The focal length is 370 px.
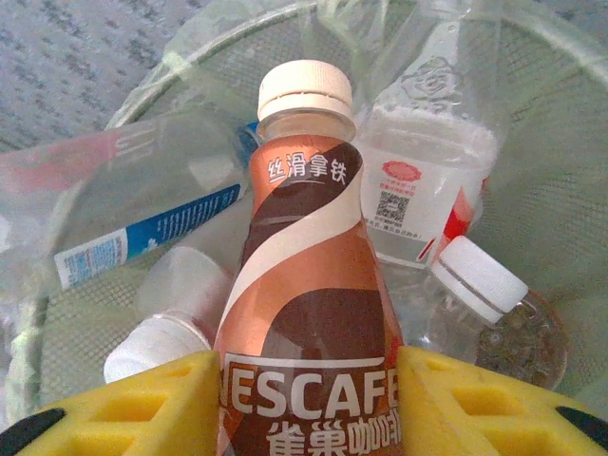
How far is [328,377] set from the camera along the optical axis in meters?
0.079

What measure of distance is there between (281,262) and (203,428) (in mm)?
40

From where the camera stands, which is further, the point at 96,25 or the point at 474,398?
the point at 96,25

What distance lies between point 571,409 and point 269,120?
0.093 m

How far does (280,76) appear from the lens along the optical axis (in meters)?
0.104

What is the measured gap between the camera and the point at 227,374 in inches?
3.36

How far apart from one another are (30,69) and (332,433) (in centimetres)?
64.9

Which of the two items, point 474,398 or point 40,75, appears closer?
point 474,398

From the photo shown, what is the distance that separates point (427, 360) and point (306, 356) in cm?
2.7

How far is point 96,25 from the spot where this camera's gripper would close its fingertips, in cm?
47.1

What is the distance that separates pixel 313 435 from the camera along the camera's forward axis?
0.252 feet

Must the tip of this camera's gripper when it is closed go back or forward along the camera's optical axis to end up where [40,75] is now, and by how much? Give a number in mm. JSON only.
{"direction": "forward", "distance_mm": 434}

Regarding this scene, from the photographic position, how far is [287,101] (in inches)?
4.01

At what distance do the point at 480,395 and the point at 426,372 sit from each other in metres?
0.011

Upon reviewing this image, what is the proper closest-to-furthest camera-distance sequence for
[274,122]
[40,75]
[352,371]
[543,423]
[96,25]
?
[543,423] < [352,371] < [274,122] < [96,25] < [40,75]

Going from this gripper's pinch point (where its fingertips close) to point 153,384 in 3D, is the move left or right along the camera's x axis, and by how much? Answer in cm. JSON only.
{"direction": "left", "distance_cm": 3.1}

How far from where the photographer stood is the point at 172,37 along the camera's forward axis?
0.402 metres

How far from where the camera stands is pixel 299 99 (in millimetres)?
101

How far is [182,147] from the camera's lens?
190 mm

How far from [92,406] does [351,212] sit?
7.1 centimetres

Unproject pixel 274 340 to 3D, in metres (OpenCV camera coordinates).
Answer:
(-0.007, 0.025, 0.083)

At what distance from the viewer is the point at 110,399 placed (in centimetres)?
6.9

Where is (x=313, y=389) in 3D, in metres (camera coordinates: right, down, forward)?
(0.002, 0.034, 0.078)

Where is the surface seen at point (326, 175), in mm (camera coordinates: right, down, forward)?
(6, -14, 98)

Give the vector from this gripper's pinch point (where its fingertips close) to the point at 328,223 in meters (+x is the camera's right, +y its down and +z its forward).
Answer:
(0.005, -0.037, 0.002)

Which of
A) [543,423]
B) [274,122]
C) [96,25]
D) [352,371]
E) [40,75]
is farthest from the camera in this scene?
[40,75]

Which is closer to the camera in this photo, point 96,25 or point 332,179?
point 332,179
